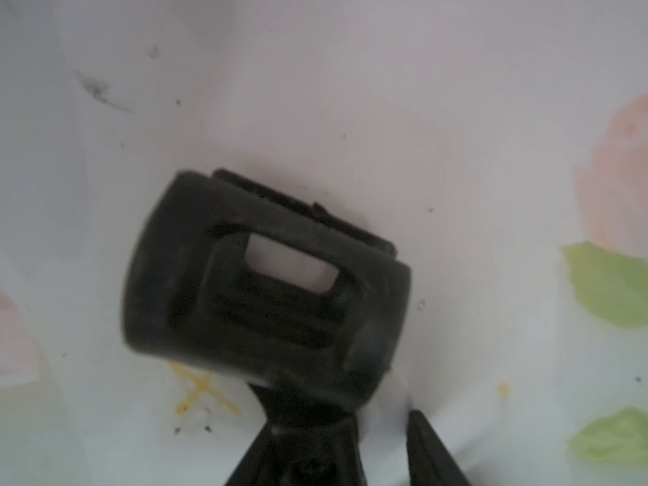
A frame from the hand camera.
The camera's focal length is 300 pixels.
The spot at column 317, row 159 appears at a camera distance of 8 cm.
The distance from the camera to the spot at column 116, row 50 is 8 cm.
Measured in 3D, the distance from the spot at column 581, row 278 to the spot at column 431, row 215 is 5 cm.
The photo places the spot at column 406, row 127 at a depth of 8 cm.
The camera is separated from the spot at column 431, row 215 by 8 cm.
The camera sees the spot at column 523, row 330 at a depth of 8 cm.
